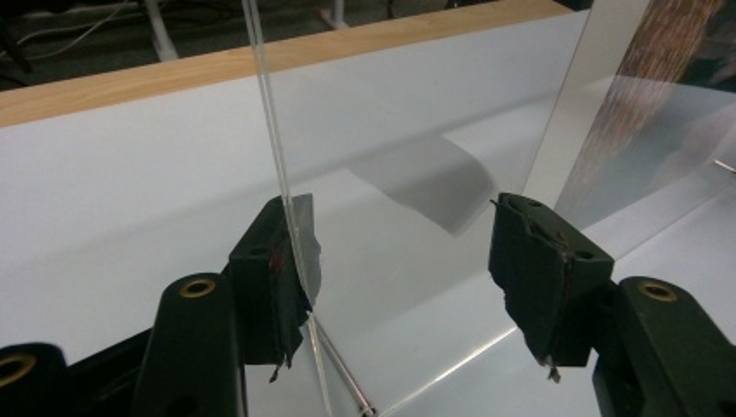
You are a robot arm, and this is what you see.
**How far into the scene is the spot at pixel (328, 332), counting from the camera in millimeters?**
185 mm

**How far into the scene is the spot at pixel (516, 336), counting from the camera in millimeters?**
190 mm

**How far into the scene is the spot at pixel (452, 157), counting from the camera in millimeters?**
280 mm

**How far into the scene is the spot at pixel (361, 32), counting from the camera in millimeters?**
442 mm

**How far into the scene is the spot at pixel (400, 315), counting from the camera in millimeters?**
193 mm

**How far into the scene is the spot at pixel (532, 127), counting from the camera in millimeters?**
314 mm

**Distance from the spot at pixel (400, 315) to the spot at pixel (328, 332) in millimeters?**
37 mm

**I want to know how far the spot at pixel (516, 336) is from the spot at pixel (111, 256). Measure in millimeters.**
216 mm

